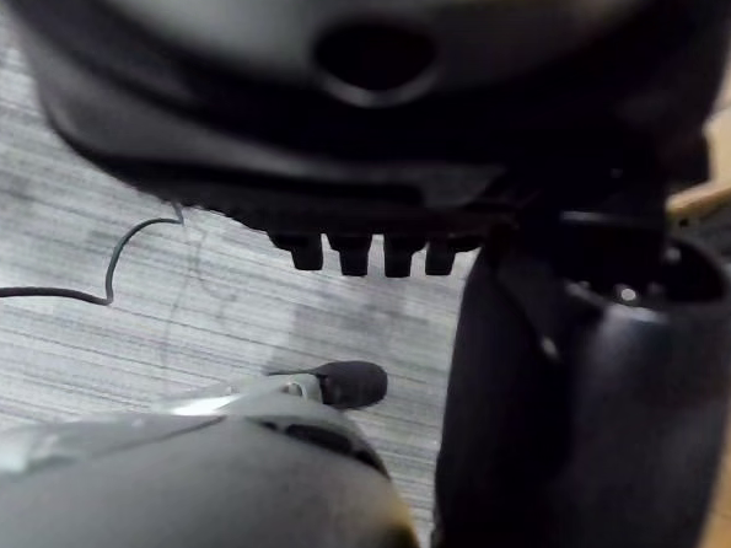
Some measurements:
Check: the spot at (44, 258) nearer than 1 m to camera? yes
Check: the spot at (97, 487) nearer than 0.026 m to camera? no
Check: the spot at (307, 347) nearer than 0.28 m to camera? no
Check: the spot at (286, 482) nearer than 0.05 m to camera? no
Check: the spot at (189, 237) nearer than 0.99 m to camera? yes
